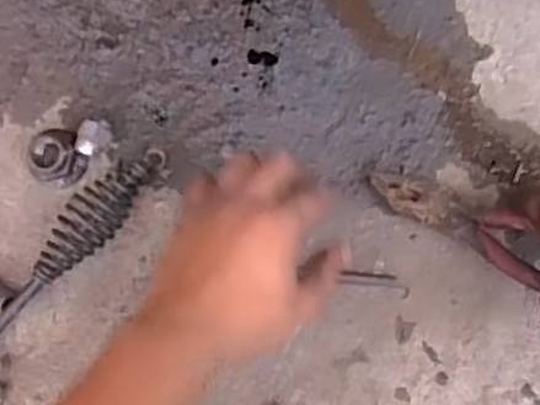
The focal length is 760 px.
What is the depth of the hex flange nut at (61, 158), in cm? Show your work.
Edges: (27, 158), (88, 158)
Physical span ≈ 4.2 cm
Span in the image = 88 − 27 = 61 px
Distance from the camera = focal length × physical span ÷ span in the image = 760 × 4.2 ÷ 61 = 52.3 cm
